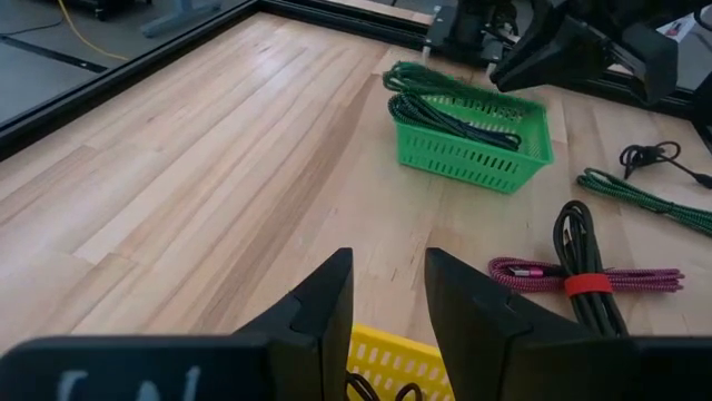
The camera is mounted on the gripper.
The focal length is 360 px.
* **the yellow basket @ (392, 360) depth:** 7.7 in
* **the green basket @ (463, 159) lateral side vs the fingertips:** right
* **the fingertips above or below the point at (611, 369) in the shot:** above
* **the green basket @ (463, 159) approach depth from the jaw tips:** 9.8 in
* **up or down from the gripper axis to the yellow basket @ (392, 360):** down
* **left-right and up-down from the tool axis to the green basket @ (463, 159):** right: 3.6 in, down: 1.0 in
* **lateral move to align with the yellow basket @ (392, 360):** right: 0.3 in
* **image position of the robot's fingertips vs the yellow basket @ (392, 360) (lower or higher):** higher
